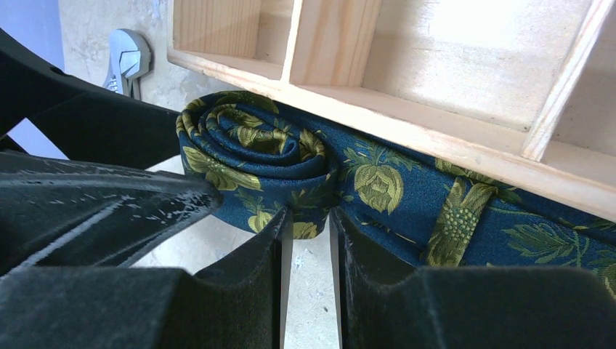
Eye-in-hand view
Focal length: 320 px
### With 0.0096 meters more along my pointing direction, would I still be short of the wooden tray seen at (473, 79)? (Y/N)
Y.

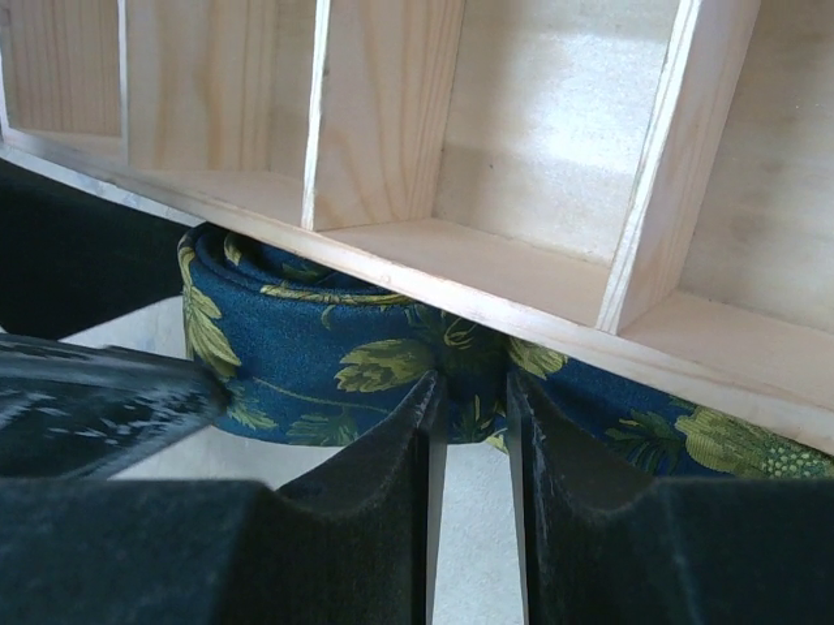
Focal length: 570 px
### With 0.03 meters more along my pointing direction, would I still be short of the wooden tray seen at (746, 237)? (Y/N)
N.

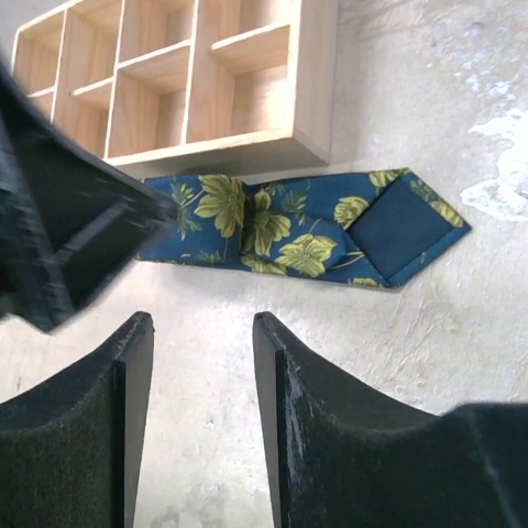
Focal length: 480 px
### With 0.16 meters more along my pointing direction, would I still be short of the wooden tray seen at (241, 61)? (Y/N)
Y.

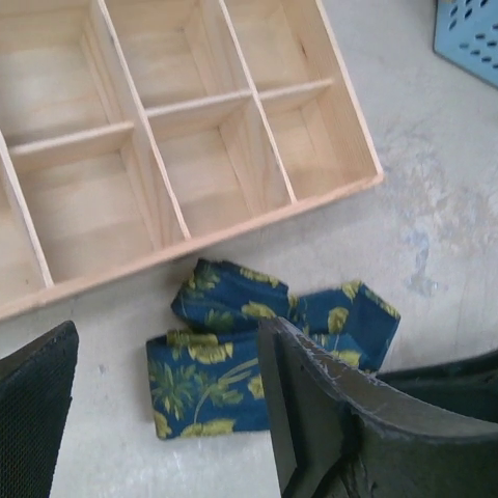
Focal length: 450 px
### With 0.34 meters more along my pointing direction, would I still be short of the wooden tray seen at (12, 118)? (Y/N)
N.

